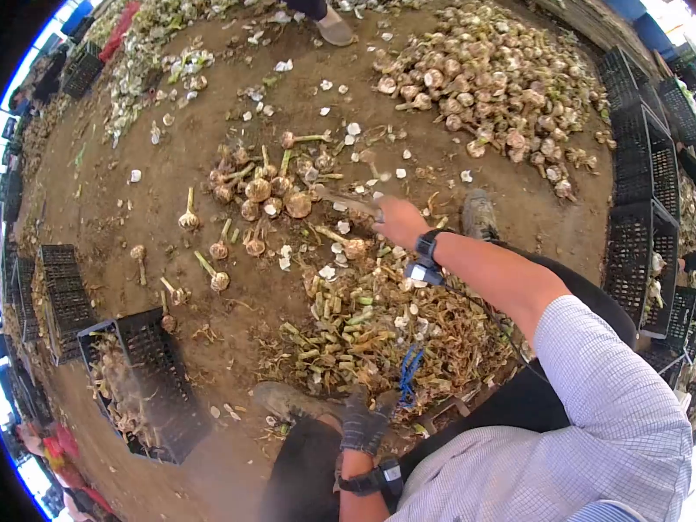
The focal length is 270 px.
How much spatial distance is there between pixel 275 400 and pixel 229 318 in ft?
0.793

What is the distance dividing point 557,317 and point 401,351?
39.9 centimetres

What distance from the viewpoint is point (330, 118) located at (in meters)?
0.660

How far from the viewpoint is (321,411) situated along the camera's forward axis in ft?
1.870

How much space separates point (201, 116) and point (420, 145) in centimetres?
66.4

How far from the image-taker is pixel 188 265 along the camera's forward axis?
657mm

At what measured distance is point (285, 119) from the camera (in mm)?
662

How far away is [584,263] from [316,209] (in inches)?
32.70

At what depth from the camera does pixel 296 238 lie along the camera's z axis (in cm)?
66.6

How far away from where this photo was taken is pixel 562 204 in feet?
2.032

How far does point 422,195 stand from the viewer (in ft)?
2.214

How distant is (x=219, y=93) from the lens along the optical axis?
63.8 cm

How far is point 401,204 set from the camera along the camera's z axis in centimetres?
51.4

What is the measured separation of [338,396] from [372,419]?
30.0cm

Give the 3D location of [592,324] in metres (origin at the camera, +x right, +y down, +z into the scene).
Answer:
(0.257, 0.066, 0.187)

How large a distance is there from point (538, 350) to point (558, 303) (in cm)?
5.9

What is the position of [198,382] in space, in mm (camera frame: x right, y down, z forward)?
(-454, 349, 645)

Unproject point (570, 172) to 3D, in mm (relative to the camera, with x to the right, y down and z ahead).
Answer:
(699, -297, 596)

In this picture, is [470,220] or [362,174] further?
[362,174]
